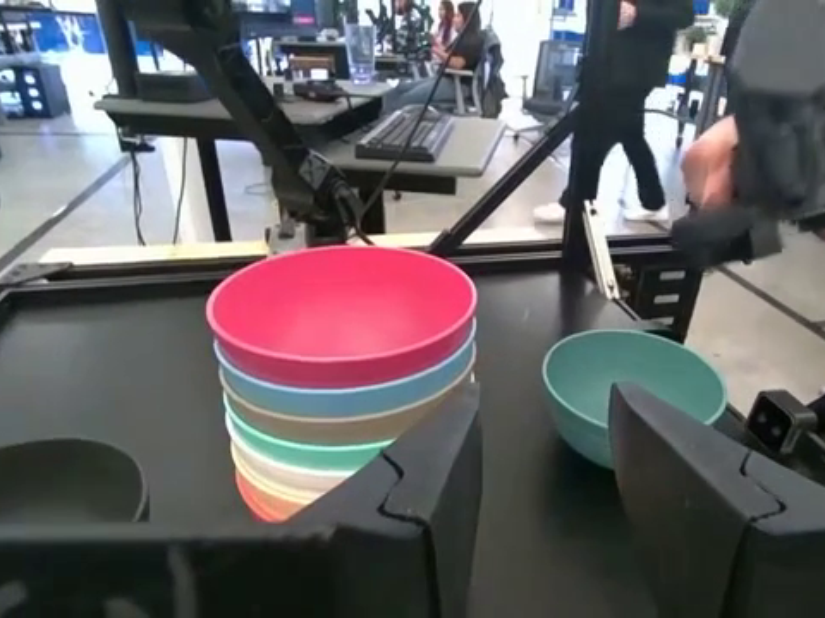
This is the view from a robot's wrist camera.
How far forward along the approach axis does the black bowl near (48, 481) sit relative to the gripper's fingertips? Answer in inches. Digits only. 8.5
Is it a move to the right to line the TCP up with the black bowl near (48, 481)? No
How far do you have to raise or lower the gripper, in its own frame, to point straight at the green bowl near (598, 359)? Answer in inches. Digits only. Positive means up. -6.3
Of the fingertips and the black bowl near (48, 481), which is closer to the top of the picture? The fingertips
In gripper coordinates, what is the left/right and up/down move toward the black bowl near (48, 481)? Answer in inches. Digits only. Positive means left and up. (12.5, -7.1)
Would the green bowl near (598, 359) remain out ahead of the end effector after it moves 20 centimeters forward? Yes
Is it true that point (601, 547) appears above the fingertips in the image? No
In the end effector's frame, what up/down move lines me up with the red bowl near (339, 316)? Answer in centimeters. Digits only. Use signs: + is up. -7.6
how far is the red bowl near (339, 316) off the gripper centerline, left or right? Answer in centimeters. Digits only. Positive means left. 11.9
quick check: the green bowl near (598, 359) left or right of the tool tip right
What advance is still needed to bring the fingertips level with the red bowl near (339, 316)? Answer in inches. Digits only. 10.2
